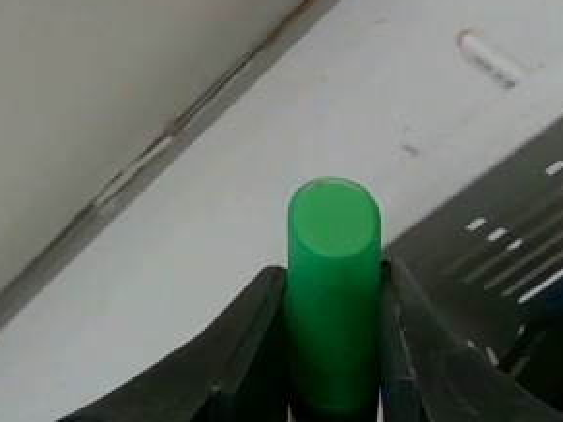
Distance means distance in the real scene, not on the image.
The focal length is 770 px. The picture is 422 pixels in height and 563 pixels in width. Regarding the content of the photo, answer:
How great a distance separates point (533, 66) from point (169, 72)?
0.241 m

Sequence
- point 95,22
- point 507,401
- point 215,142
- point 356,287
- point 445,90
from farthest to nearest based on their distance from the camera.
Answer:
point 215,142 → point 95,22 → point 445,90 → point 356,287 → point 507,401

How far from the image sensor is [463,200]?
198 millimetres

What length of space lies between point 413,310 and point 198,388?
0.126 ft

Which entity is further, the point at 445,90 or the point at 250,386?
the point at 445,90

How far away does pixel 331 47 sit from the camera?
431 mm

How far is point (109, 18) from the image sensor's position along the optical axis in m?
0.447

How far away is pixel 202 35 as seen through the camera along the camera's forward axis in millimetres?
476

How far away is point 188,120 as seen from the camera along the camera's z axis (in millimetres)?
516

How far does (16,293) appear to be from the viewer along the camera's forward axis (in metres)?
0.593

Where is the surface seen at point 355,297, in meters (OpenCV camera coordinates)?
(0.012, 0.014, 0.121)

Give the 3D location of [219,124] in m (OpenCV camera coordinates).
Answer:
(-0.037, -0.054, 0.479)

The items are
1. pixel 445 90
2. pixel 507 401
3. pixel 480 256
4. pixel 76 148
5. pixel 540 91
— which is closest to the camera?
pixel 507 401

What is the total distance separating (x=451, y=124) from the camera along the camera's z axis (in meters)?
0.357

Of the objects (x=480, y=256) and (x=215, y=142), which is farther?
(x=215, y=142)

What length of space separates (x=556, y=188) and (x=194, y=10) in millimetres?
306

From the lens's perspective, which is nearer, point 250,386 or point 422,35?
point 250,386

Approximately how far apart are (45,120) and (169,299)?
0.451 feet

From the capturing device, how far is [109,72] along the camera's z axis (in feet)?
1.562

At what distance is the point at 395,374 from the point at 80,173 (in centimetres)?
47.0

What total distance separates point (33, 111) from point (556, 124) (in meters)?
0.371

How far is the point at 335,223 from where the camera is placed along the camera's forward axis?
12.0 cm

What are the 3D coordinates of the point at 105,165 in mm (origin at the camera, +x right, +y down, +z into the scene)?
(-119, -31, 536)
